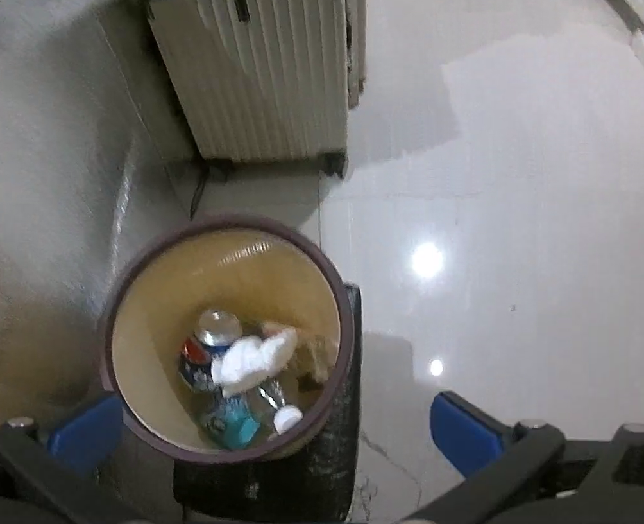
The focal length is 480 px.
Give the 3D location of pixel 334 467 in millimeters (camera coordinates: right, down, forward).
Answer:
(21, 280, 611)

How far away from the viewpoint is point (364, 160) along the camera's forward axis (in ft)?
3.745

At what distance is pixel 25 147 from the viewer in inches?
16.37

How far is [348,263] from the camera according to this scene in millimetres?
1019

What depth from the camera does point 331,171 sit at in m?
1.113

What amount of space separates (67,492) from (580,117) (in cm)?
145.5

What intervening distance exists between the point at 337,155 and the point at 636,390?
0.864 m

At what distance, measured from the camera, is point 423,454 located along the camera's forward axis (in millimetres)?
833

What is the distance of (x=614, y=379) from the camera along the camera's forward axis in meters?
0.866

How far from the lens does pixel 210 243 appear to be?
0.499m

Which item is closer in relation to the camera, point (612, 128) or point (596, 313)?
point (596, 313)

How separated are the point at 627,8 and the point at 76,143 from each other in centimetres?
189.3

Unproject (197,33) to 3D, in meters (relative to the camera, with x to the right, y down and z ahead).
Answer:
(-0.210, -0.404, 0.752)

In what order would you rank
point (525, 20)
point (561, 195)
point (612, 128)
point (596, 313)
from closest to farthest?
point (596, 313)
point (561, 195)
point (612, 128)
point (525, 20)

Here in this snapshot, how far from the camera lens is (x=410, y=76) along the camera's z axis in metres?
1.270

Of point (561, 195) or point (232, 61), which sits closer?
point (232, 61)

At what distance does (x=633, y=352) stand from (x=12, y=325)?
112.5cm

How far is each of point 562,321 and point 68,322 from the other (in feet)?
3.039

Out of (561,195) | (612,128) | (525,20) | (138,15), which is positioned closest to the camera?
(138,15)

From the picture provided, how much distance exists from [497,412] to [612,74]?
1.178 meters

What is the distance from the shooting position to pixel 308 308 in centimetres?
53.7

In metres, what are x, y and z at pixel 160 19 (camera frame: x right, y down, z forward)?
(-0.270, -0.421, 0.713)

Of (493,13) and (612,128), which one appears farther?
(493,13)
